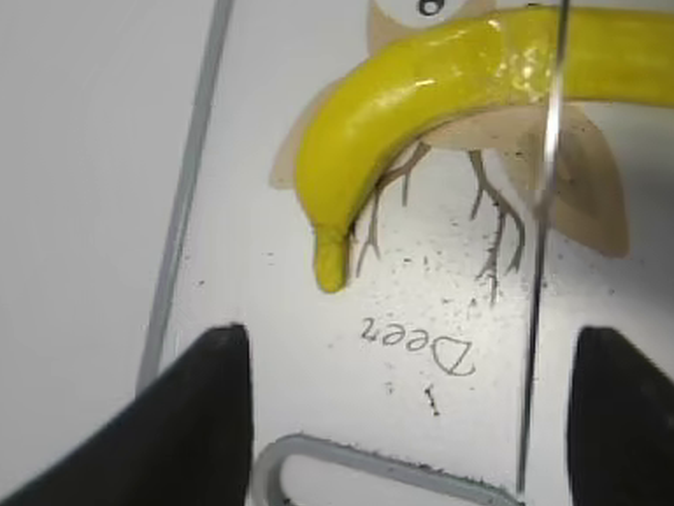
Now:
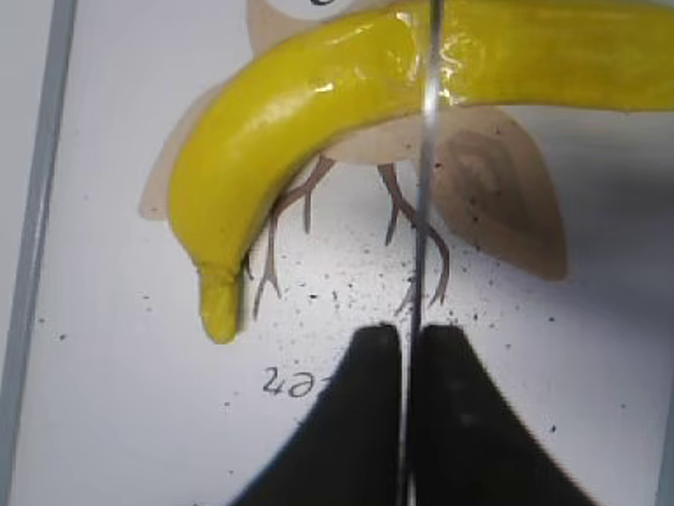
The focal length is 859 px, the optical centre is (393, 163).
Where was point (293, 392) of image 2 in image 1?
[386, 340]
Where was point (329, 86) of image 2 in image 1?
[430, 80]
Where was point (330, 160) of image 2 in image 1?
[427, 146]
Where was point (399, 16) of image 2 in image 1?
[491, 23]
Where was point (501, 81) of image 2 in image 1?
[575, 80]
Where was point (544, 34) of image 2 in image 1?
[614, 41]
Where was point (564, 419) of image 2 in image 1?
hidden
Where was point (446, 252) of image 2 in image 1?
[522, 228]
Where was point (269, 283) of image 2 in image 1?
[371, 247]
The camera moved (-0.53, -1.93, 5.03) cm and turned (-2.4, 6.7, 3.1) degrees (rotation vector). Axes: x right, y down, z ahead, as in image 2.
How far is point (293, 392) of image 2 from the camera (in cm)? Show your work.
Same point in image 1: (386, 340)
Lens distortion: small
With the camera's turn undone = (386, 340) rotated by (2.4, -6.7, -3.1) degrees = (294, 307)
Shift in y = 307 - 392 = -85 px
Pixels from centre = 307 - 163 = 144 px
Depth = (focal length * move down - pixels from centre * move ahead) / shift = (859 * (-1.93) - 144 * 5.03) / (-85) = (-1657.87 - 724.32) / (-85) = -2382.19 / (-85) = 28.0 cm
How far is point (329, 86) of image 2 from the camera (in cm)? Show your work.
Same point in image 1: (430, 80)
Lens distortion: small
With the camera's turn undone = (430, 80) rotated by (2.4, -6.7, -3.1) degrees = (324, 44)
Shift in y = 44 - 86 = -42 px
Pixels from centre = 44 - 163 = -119 px
Depth = (focal length * move down - pixels from centre * move ahead) / shift = (859 * (-1.93) - (-119) * 5.03) / (-42) = (-1657.87 - (-598.57)) / (-42) = -1059.3 / (-42) = 25.2 cm
